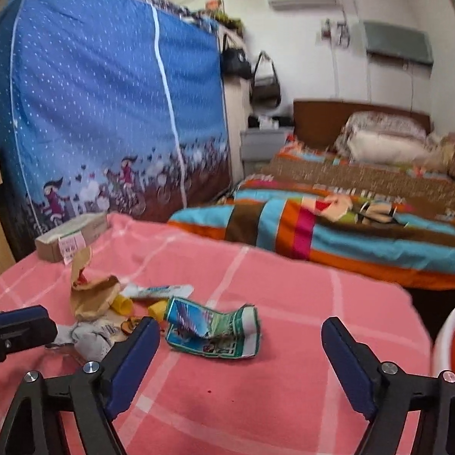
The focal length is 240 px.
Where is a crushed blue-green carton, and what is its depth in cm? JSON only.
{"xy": [214, 333], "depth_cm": 14.7}
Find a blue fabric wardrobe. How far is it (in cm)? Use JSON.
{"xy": [107, 115], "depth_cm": 70.1}
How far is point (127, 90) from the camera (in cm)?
74.6
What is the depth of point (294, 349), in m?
0.149
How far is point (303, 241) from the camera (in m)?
0.496
